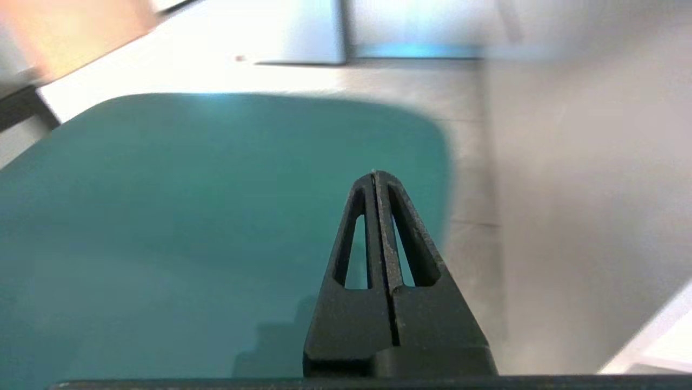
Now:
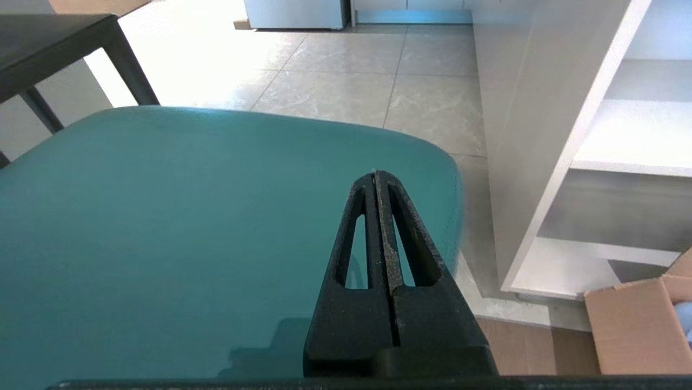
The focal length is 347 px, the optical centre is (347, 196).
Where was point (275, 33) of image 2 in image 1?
[274, 66]
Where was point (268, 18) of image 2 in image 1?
[269, 51]
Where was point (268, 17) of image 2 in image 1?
[269, 51]
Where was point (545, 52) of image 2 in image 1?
[577, 153]
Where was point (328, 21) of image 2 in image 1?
[328, 55]
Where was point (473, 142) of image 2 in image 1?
[480, 205]
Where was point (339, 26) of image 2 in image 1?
[340, 60]
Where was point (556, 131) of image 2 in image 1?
[597, 294]
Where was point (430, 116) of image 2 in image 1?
hidden
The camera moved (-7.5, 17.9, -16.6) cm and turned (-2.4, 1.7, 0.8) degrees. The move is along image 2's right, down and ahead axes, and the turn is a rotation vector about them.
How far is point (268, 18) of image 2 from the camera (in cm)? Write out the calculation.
In image 1: (269, 51)
Lens distortion: small
Without the rotation = (269, 51) rotated by (2.4, -1.7, -0.8) degrees = (254, 34)
Parallax in y = 34 − 18 = 16 px
Pixels from centre = 34 − 196 = -162 px
Depth = (focal length × move down − pixels from centre × move ahead) ÷ parallax = (347 × 17.9 − (-162) × (-16.6)) ÷ 16 = (6211.3 − 2689.2) ÷ 16 = 3522.1 ÷ 16 = 220.1 cm
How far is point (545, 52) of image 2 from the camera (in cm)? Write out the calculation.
In image 1: (577, 153)
Lens distortion: small
Without the rotation = (577, 153) rotated by (2.4, -1.7, -0.8) degrees = (563, 136)
Parallax in y = 136 − 52 = 84 px
Pixels from centre = 136 − 196 = -60 px
Depth = (focal length × move down − pixels from centre × move ahead) ÷ parallax = (347 × 17.9 − (-60) × (-16.6)) ÷ 84 = (6211.3 − 996) ÷ 84 = 5215.3 ÷ 84 = 62.1 cm
